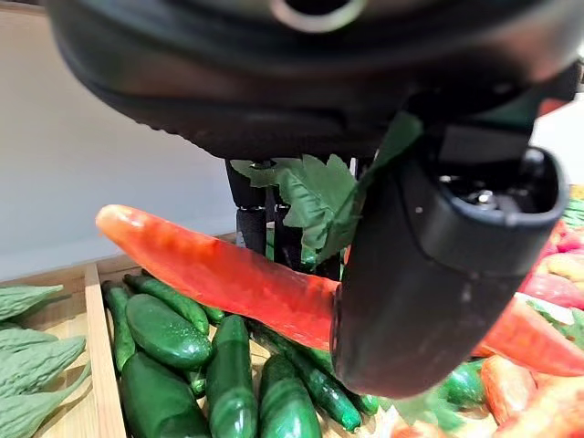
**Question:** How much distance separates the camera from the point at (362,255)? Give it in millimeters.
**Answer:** ~69 millimetres

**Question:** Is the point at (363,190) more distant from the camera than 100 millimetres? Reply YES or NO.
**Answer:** NO

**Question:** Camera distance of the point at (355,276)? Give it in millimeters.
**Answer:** ~72 millimetres

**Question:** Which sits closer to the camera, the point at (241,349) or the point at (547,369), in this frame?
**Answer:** the point at (547,369)

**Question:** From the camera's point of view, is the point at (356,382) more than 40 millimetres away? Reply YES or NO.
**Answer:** YES

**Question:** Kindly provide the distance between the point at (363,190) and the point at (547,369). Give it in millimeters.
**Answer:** ~122 millimetres

